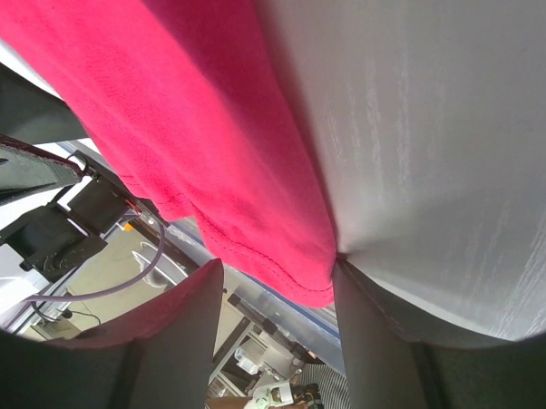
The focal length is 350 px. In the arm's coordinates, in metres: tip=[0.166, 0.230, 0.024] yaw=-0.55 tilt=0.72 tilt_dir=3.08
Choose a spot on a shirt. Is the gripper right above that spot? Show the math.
Shirt: at (197, 118)
Spot straight below the gripper: (278, 250)
Error right in the picture ~ -0.033 m
Error up in the picture ~ 0.060 m
Picture right, in the arm's axes = (cos(yaw), sin(yaw)) = (cos(-0.55), sin(-0.55)) = (0.853, -0.523)
Picture up, in the arm's axes = (-sin(yaw), cos(yaw)) = (0.523, 0.853)
Move = error right * picture right + error up * picture up = -0.033 * (0.853, -0.523) + 0.060 * (0.523, 0.853) = (0.003, 0.068) m
New position = tip + move = (0.166, 0.230) + (0.003, 0.068) = (0.169, 0.298) m
Distance to move = sqrt(0.003**2 + 0.068**2) = 0.068 m
Lined up (within 0.02 m)? 0.068 >= 0.02, so no
